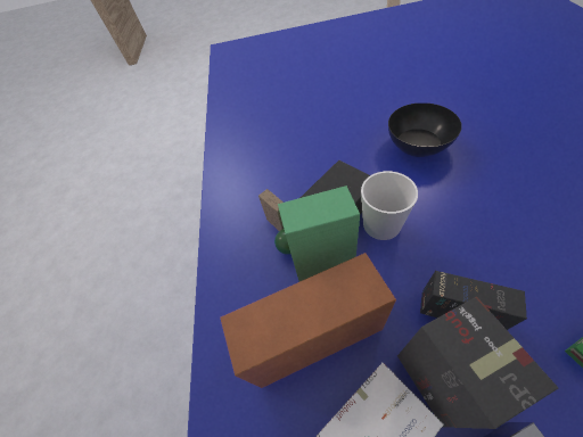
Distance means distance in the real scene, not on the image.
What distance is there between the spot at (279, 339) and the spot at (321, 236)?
Approximately 12.2 cm.
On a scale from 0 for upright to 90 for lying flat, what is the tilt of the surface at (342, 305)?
Approximately 90°.
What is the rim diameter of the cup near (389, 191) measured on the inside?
Approximately 7.3 cm.
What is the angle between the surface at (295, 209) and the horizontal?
Approximately 0°.
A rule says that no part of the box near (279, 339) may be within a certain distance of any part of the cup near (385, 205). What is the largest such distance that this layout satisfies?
Approximately 8.6 cm.
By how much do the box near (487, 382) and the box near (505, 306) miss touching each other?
Approximately 2.1 cm.
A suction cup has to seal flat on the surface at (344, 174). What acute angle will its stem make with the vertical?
Approximately 0°.
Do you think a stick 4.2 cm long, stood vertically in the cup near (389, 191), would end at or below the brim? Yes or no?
Yes.
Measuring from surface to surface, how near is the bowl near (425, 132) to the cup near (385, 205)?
Approximately 10.9 cm.
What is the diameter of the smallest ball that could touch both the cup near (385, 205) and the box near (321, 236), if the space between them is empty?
Approximately 3.8 cm.
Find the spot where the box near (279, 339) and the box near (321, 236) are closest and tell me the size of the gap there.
Approximately 3.0 cm.
